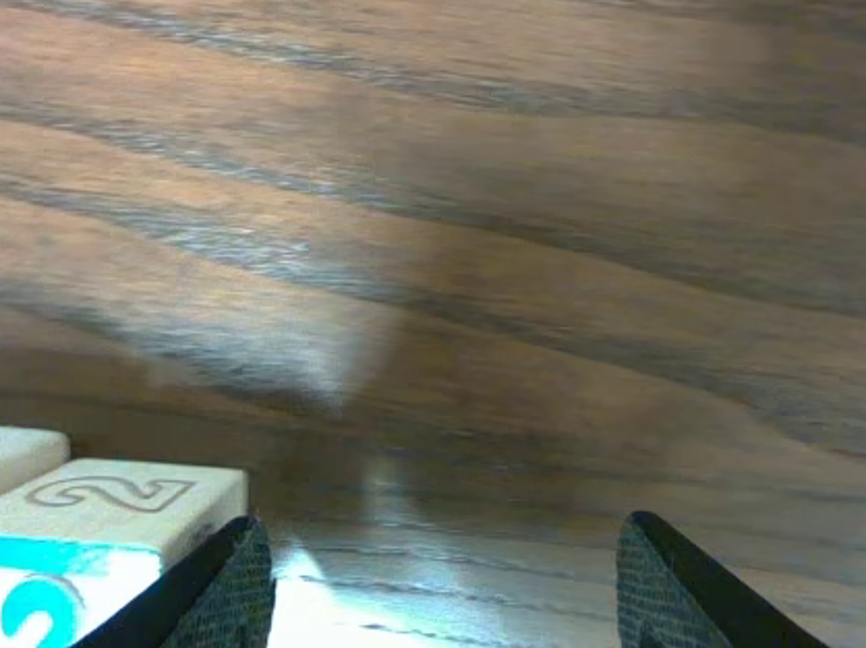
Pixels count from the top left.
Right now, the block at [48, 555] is 5 centimetres from the gripper tips.
